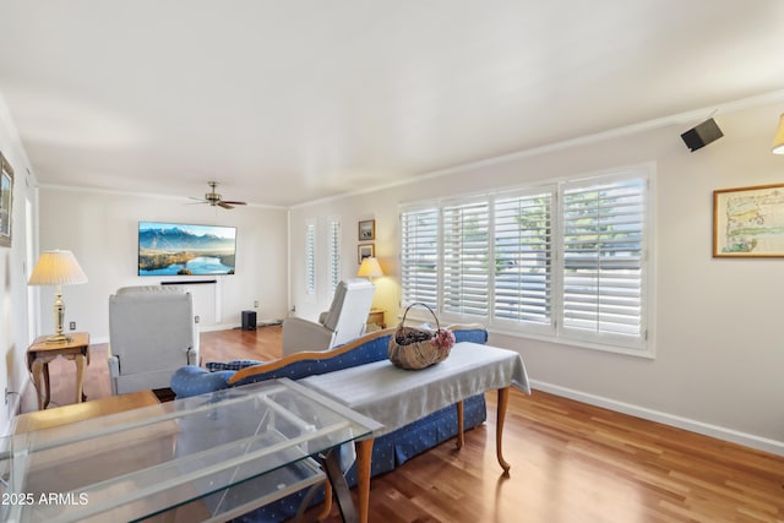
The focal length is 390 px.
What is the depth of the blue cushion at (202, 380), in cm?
184.0
